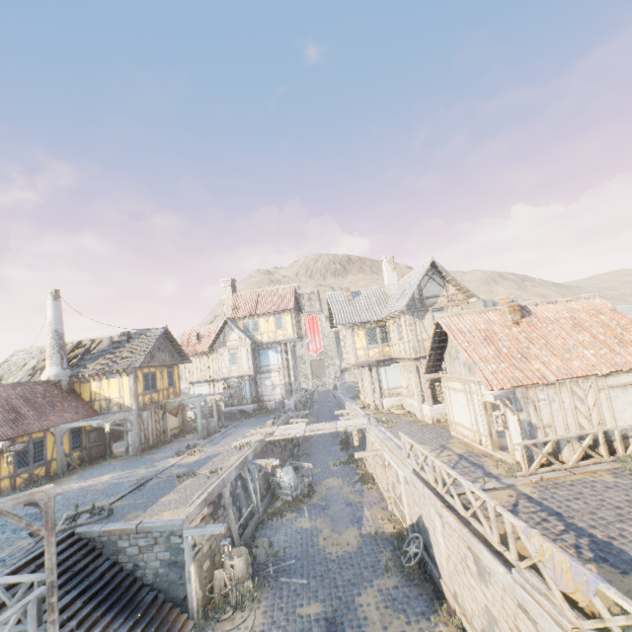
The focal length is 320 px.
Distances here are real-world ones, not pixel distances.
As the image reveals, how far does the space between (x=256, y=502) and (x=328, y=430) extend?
5.90 m

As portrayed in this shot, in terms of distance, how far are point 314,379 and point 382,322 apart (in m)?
42.0

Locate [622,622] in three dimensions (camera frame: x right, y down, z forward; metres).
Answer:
(4.17, 4.17, 4.29)

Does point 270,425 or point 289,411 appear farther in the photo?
point 289,411

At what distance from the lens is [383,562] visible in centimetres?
1230

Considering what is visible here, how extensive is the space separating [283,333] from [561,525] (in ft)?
86.2

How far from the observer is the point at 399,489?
1465 centimetres

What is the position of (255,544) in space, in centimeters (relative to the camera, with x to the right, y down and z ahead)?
(-277, 1043, 1442)

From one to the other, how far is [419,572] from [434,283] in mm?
15001

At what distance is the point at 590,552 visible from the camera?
683cm

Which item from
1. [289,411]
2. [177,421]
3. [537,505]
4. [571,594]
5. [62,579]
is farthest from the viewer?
[289,411]

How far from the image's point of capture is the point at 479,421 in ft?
44.9

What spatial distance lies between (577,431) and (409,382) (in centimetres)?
1172

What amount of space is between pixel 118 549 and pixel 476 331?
52.0 feet

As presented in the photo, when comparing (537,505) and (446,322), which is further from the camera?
(446,322)

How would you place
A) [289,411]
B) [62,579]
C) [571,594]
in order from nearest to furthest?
[571,594] < [62,579] < [289,411]

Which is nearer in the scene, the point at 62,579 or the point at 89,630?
the point at 89,630

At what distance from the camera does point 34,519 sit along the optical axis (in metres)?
12.8

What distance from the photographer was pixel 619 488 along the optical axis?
30.1ft

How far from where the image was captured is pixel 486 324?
13695 mm

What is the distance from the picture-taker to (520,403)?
36.5 feet

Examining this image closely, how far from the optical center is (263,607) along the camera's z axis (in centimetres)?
1086

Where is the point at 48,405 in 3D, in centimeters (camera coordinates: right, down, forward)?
(-1679, 562, 1986)
